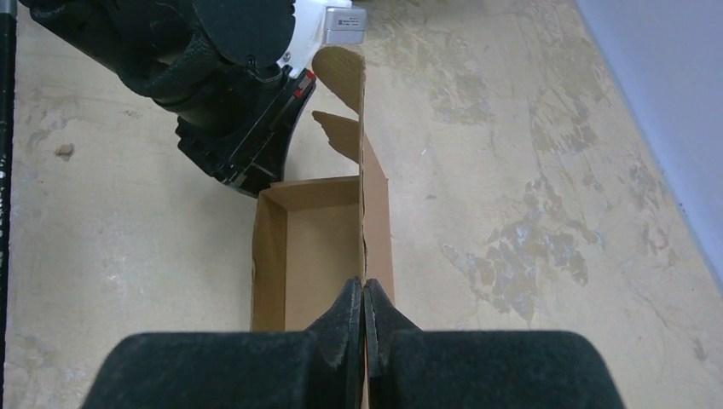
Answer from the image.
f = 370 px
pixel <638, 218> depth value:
0.45 m
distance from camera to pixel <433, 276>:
0.36 m
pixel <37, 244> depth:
0.30 m
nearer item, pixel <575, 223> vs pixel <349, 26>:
pixel <349, 26>
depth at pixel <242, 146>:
0.24 m
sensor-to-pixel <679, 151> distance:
0.49 m
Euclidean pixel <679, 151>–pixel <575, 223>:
0.21 m
